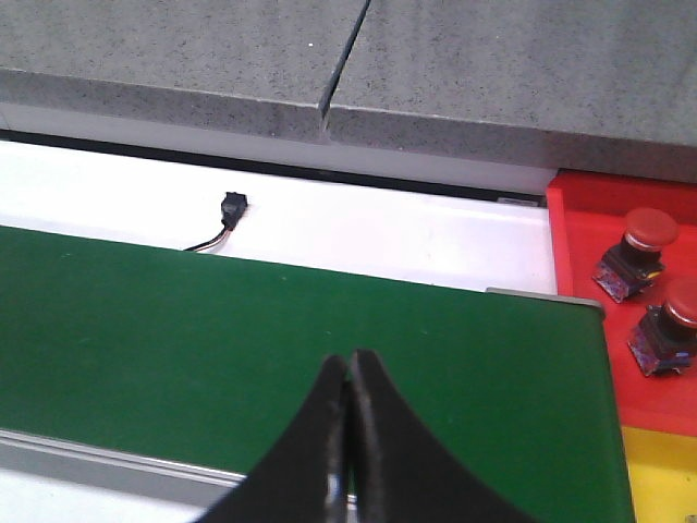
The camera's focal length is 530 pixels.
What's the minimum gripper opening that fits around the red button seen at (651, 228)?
About 0.037 m, judging by the image.
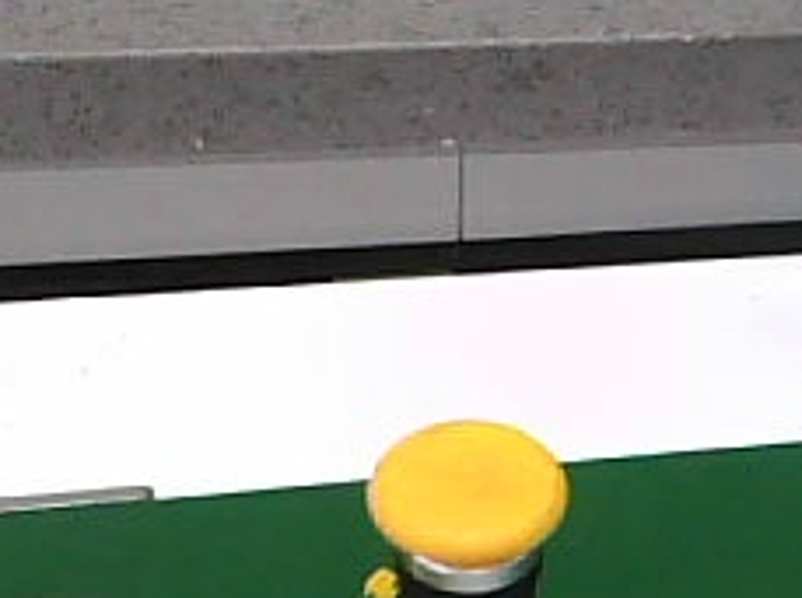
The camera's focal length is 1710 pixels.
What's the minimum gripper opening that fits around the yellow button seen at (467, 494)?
About 0.038 m, judging by the image.
